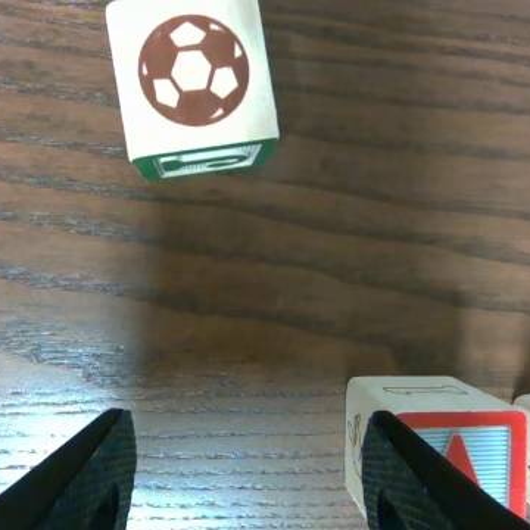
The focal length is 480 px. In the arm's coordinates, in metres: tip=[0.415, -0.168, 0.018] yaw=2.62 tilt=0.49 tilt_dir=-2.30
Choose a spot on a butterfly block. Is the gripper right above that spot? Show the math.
Butterfly block: pixel (468, 424)
Going straight down, the gripper lands at: (229, 399)
Gap right in the picture ≈ 0.047 m
Gap up in the picture ≈ 0.001 m
Picture right, in the arm's axes = (cos(yaw), sin(yaw)) = (cos(2.62), sin(2.62)) = (-0.867, 0.498)
Picture up, in the arm's axes = (-sin(yaw), cos(yaw)) = (-0.498, -0.867)
Move = gap right × picture right + gap up × picture up = 0.047 × (-0.867, 0.498) + 0.001 × (-0.498, -0.867) = (-0.041, 0.023) m
New position = tip + move = (0.415, -0.168) + (-0.041, 0.023) = (0.374, -0.145) m
Distance to move = √((-0.041)² + 0.023²) = 0.047 m
Lined up (within 0.02 m)? 0.047 ≥ 0.02, so no
